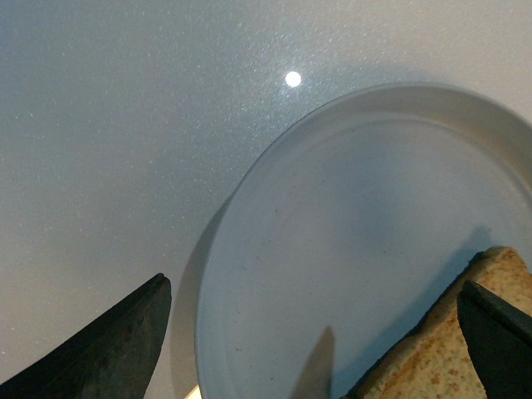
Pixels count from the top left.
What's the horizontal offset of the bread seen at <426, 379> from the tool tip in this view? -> 0.052 meters to the right
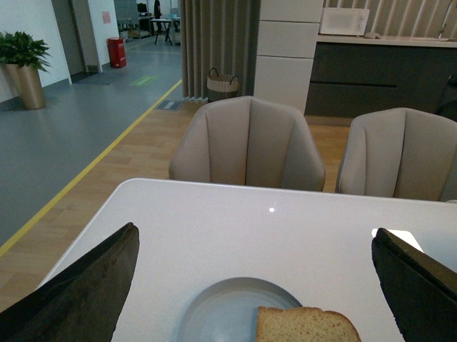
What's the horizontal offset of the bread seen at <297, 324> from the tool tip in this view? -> 0.089 meters to the right
